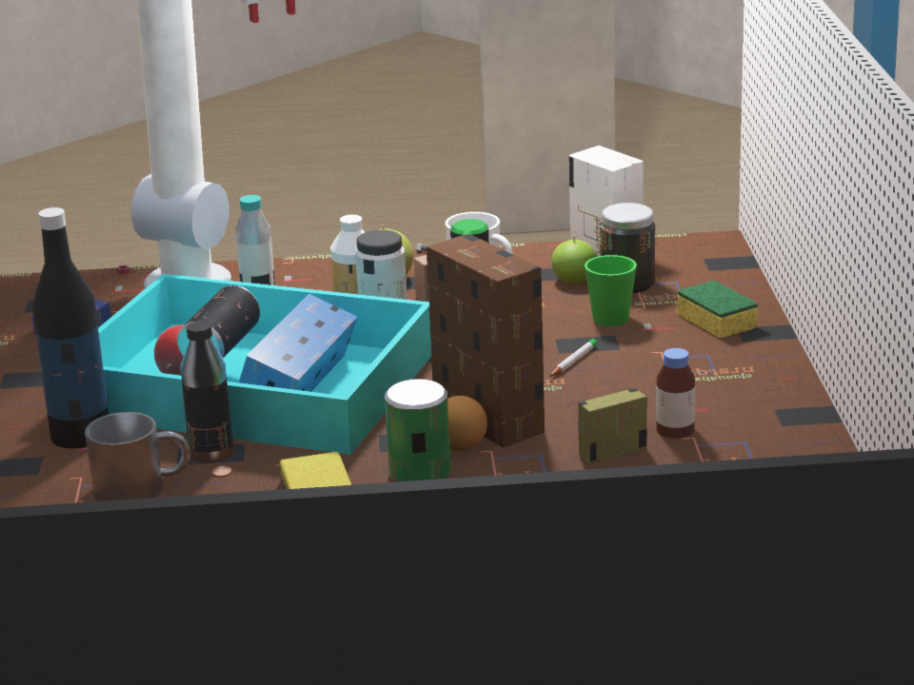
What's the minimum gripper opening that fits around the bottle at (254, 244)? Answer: My estimate is 0.05 meters.
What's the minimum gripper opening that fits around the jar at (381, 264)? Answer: My estimate is 0.07 meters.
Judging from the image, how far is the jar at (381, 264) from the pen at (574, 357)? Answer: Straight line: 0.30 meters.
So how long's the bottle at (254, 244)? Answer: My estimate is 0.13 meters.
